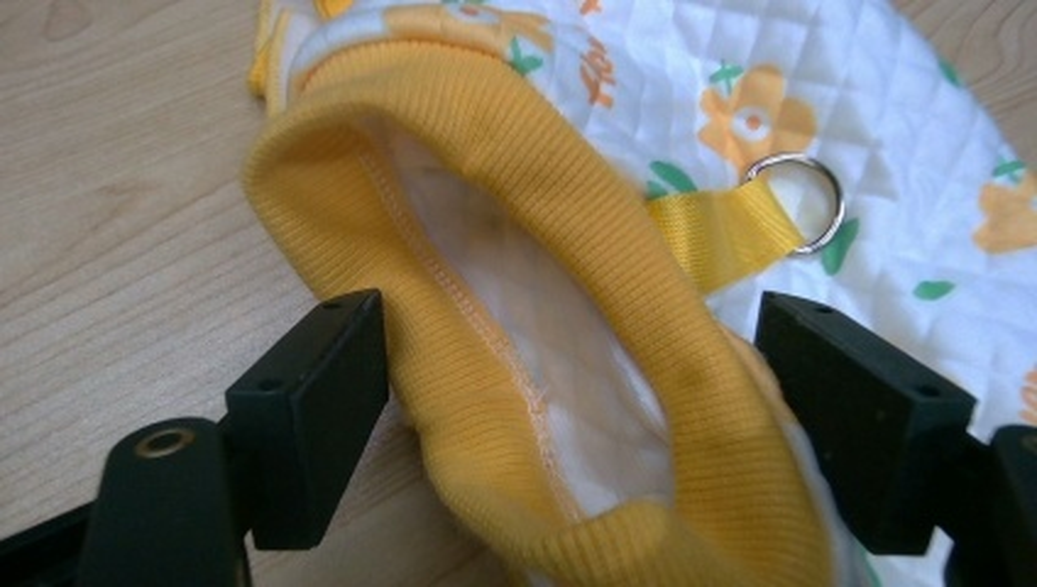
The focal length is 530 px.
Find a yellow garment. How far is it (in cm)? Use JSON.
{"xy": [737, 534], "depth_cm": 7.3}
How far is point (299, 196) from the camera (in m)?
0.094
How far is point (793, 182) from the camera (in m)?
0.129
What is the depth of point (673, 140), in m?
0.123
